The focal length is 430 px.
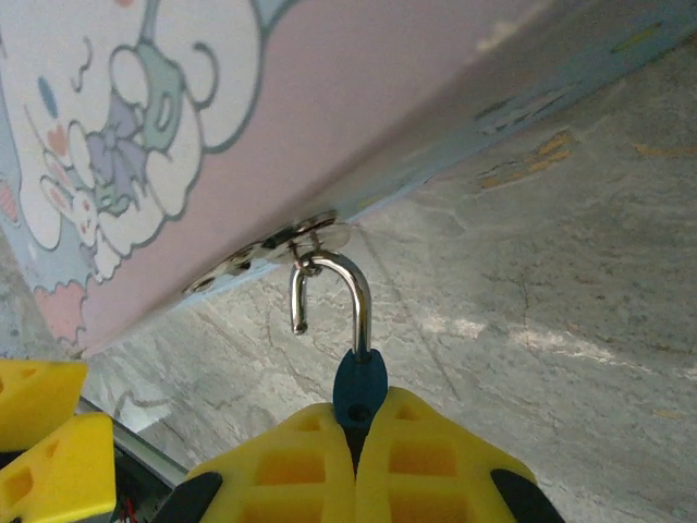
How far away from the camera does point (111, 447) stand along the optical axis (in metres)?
0.174

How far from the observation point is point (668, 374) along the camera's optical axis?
94mm

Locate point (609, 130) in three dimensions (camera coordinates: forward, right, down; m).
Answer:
(0.088, 0.054, -0.027)

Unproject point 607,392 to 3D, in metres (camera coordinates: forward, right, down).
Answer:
(0.104, 0.063, 0.032)

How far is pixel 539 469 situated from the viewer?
12.2 centimetres

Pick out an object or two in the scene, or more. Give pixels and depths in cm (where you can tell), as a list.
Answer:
- padlock [359, 384]: 9.0 cm
- silver shackle [351, 286]

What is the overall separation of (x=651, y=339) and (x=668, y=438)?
0.025 m

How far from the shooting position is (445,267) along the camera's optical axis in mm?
123

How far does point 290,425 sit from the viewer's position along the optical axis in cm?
7.9

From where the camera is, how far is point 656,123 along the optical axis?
0.272ft

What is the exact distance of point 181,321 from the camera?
0.242m

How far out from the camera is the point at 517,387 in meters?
0.119

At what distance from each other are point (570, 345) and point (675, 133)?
0.173ft

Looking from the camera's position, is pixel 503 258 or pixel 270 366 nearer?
pixel 503 258

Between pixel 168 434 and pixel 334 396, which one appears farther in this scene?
pixel 168 434

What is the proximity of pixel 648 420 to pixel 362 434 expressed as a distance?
7.3cm

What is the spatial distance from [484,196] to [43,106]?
100 millimetres

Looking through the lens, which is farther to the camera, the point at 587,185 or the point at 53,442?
the point at 53,442
